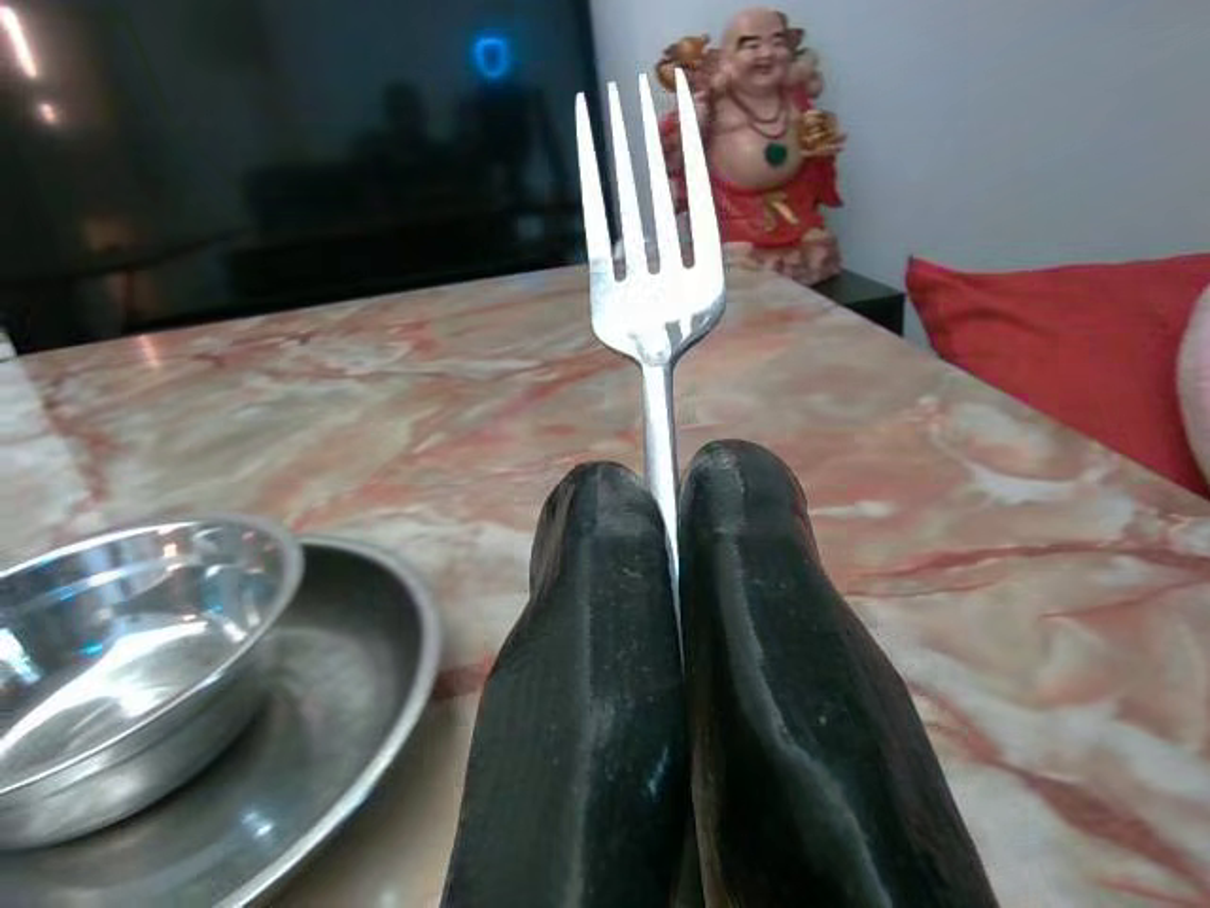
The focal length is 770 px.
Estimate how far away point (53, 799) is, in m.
0.204
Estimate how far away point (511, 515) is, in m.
0.397
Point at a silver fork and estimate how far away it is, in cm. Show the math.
Pixel: (649, 313)
Endpoints: (599, 337), (712, 327)
Size in the image = √((712 − 599)² + (337 − 327)²) = 113 px
True size ≈ 1.9 cm
Depth = focal length × true size / size in the image = 770 × 1.9 / 113 = 12.9 cm
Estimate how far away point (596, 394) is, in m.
0.541
